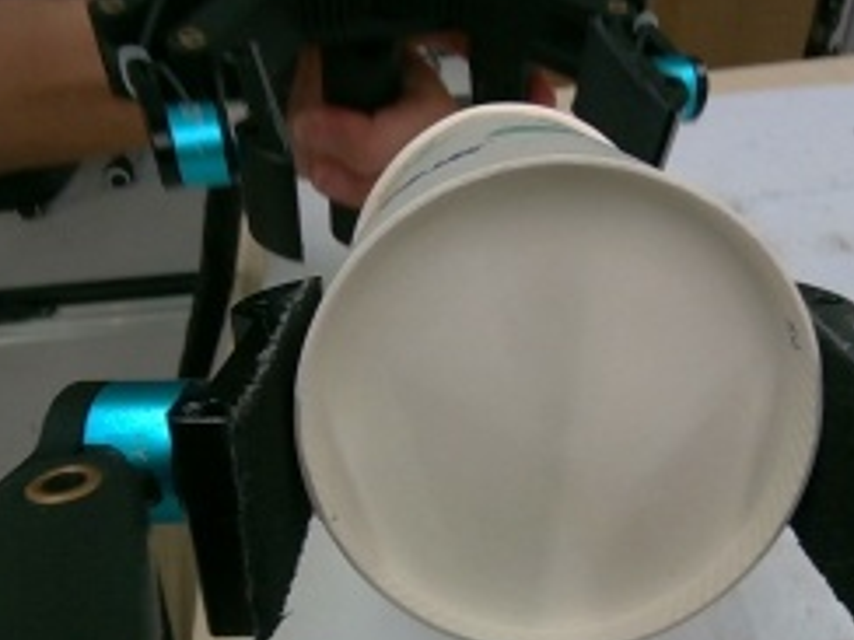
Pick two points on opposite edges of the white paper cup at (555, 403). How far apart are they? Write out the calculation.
Real span ≈ 5.5 cm
Edge pixels: (340, 275), (776, 535)
Apparent span = √((776 − 340)² + (535 − 275)²) = 508 px
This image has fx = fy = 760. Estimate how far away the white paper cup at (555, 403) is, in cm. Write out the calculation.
Depth = focal length × real span / apparent span = 760 × 5.5 / 508 = 8.2 cm
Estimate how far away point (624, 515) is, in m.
0.084
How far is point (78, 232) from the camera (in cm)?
160.7
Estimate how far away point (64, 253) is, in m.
1.544
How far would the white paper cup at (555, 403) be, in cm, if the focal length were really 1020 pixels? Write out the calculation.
Depth = focal length × real span / apparent span = 1020 × 5.5 / 508 = 11.0 cm
